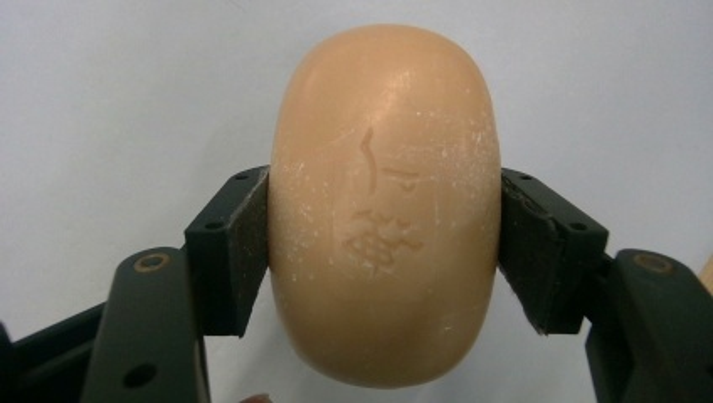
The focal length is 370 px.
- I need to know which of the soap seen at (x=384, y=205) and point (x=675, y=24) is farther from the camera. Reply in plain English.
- When the soap seen at (x=384, y=205) and point (x=675, y=24) are compared by camera distance, the farther is point (x=675, y=24).
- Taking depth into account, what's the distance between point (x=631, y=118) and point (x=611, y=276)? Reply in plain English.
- Measured point to point, point (x=631, y=118) and point (x=611, y=276) are 11.4 cm apart.
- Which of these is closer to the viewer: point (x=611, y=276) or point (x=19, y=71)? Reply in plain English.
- Between point (x=611, y=276) and point (x=19, y=71), the lens is nearest to point (x=611, y=276).
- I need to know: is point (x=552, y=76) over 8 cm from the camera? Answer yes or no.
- yes
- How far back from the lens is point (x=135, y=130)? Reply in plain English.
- From where the picture was taken, point (x=135, y=130) is about 14.5 cm away.
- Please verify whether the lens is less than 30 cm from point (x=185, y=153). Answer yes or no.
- yes
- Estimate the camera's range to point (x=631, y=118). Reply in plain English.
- The scene depth at point (x=631, y=118) is 15.0 cm.
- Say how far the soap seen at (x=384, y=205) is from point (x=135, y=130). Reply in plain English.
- From the soap seen at (x=384, y=205) to point (x=135, y=130) it is 12.2 cm.
